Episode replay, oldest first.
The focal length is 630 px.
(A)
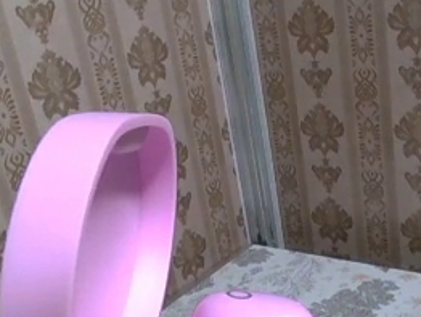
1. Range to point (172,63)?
0.829 m
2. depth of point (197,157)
0.873 m
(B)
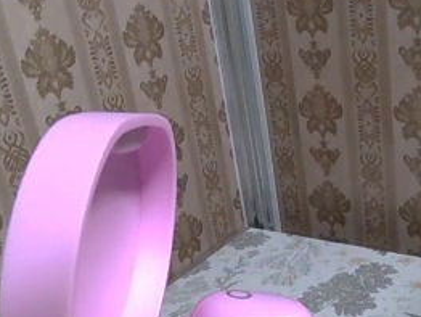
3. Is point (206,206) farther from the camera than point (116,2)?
yes
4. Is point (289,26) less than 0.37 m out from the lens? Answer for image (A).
no
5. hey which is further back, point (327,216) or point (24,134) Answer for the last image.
point (327,216)
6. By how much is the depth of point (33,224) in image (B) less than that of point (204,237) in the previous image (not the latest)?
0.829 m
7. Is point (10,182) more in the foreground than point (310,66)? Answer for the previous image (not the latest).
yes
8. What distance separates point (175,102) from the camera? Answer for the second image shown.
0.834 m
